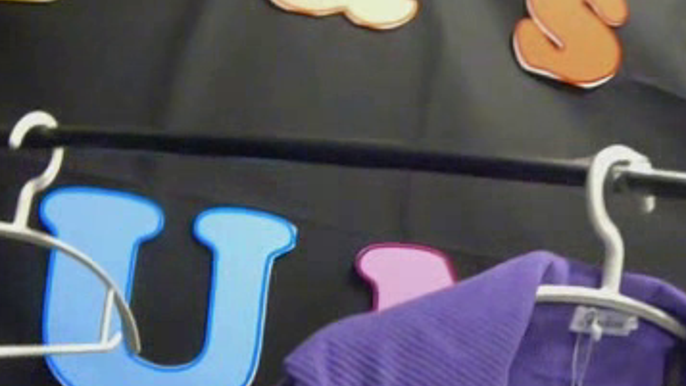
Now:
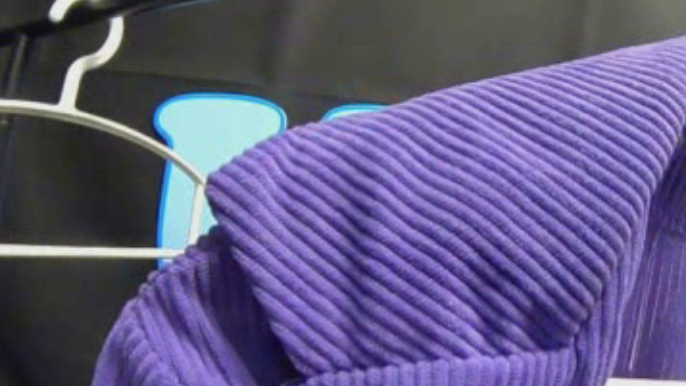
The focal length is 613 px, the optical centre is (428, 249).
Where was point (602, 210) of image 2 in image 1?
[490, 373]
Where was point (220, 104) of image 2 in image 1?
[102, 199]
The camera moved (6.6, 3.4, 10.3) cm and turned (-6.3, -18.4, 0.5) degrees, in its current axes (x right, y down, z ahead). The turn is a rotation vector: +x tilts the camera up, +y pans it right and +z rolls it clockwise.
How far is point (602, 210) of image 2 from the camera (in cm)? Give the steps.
Match in image 1: (490, 373)
Lens distortion: too large to triangulate
Estimated depth ≈ 11.2 cm
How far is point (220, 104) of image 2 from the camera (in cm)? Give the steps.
Match in image 1: (102, 199)
Lens distortion: too large to triangulate
Estimated depth ≈ 62.2 cm
